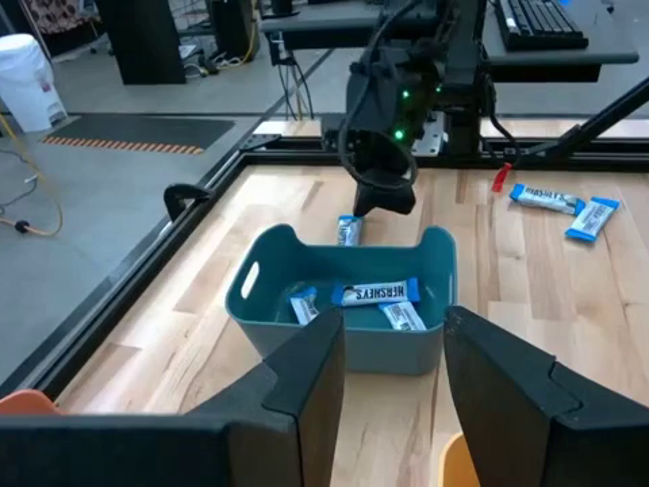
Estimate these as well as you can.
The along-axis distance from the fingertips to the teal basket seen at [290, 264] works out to 13.9 in.
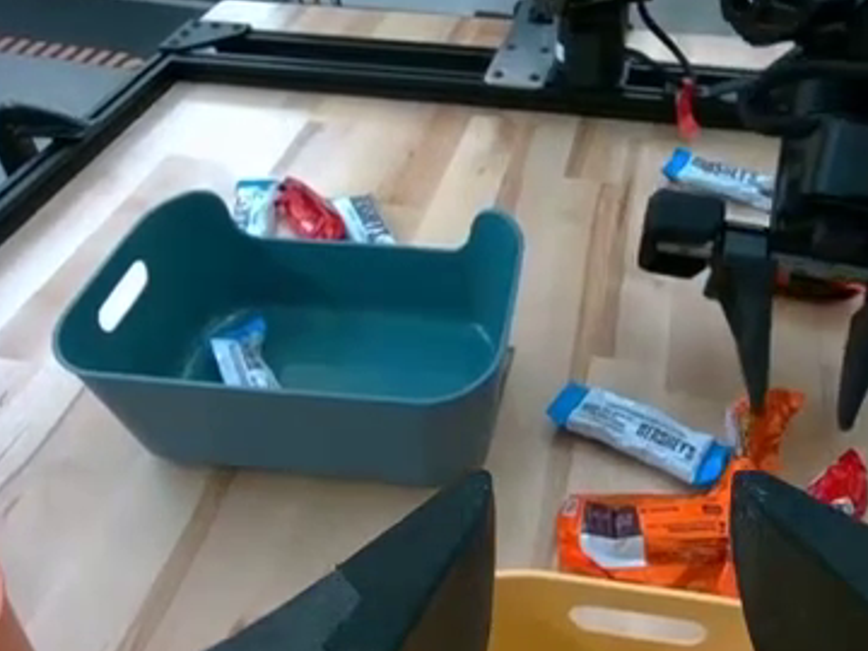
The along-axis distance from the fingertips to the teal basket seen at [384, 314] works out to 13.5 in.
